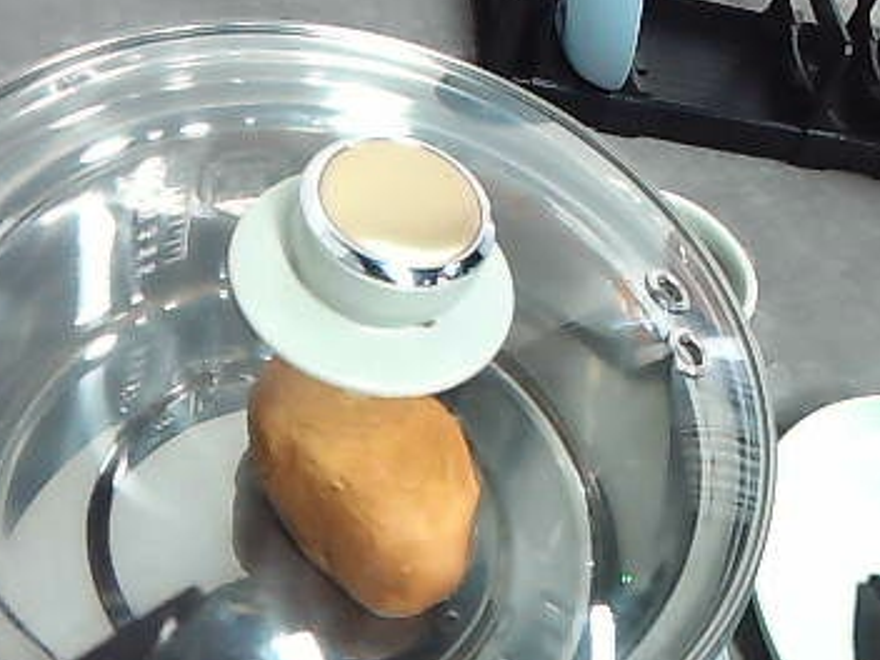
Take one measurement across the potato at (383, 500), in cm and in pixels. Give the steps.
Actual size ≈ 7.1 cm
Opposite edges: (257, 470), (475, 523)
Size in the image = √((475 − 257)² + (523 − 470)²) = 224 px
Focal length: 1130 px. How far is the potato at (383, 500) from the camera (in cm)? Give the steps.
Depth = focal length × actual size ÷ size in the image = 1130 × 7.1 ÷ 224 = 35.8 cm
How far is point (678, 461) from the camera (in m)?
0.342
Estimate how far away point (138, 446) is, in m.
0.379
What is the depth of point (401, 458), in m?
0.331
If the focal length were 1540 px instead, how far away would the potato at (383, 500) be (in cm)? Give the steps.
Depth = focal length × actual size ÷ size in the image = 1540 × 7.1 ÷ 224 = 48.8 cm
